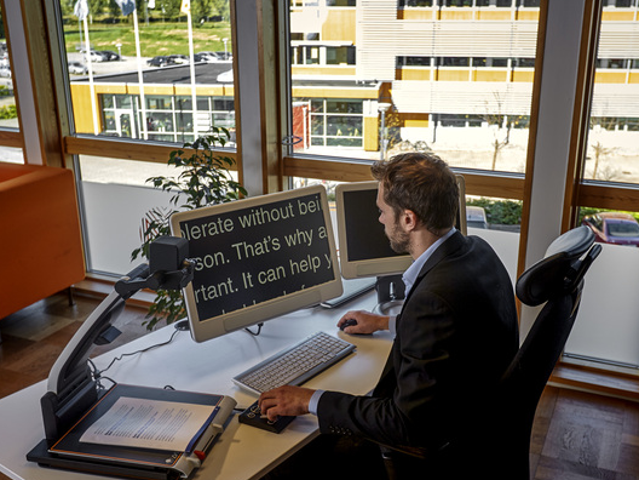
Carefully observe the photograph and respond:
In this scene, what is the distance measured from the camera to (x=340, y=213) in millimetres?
2445

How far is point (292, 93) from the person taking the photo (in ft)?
12.8

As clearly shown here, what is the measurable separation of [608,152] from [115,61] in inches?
119

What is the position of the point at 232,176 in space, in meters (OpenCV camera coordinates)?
(-0.52, -0.38, 4.10)

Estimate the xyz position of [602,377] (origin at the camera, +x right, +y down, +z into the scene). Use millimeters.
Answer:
(1477, 717, 3441)

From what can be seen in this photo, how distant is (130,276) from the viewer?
1.75 metres

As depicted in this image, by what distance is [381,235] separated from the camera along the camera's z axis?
8.21 feet

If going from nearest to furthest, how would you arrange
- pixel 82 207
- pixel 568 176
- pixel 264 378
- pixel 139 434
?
pixel 139 434, pixel 264 378, pixel 568 176, pixel 82 207

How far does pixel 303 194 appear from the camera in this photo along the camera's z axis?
2.29 m

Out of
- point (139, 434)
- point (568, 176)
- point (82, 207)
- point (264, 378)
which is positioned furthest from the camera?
point (82, 207)

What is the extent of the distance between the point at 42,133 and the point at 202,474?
3496 mm

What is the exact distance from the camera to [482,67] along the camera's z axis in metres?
3.37

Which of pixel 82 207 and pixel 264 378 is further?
pixel 82 207

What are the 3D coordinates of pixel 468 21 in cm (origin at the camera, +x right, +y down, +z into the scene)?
(74, -109, 335)

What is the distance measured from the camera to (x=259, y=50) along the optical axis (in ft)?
12.0

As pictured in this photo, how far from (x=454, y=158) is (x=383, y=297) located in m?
1.27

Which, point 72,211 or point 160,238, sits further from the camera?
point 72,211

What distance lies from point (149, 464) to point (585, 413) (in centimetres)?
242

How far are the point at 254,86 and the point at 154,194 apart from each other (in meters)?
1.11

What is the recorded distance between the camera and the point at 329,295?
237 centimetres

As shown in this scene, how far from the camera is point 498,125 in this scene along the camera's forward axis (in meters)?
3.41

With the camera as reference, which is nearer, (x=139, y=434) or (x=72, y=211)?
(x=139, y=434)

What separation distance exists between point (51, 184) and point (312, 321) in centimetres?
251
